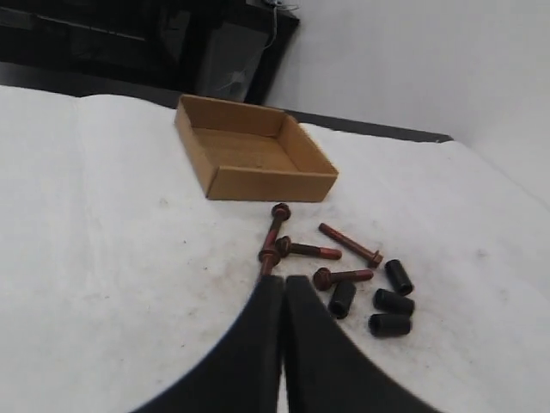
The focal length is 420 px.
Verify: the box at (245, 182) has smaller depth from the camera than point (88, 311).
Nope.
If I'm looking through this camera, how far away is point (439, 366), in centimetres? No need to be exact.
Roughly 35 centimetres.
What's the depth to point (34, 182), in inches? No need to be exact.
Roughly 14 inches.
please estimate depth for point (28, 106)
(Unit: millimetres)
Roughly 445 millimetres.
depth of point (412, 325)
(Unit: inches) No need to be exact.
Roughly 15 inches.
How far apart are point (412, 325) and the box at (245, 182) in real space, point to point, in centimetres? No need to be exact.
Roughly 21 centimetres.
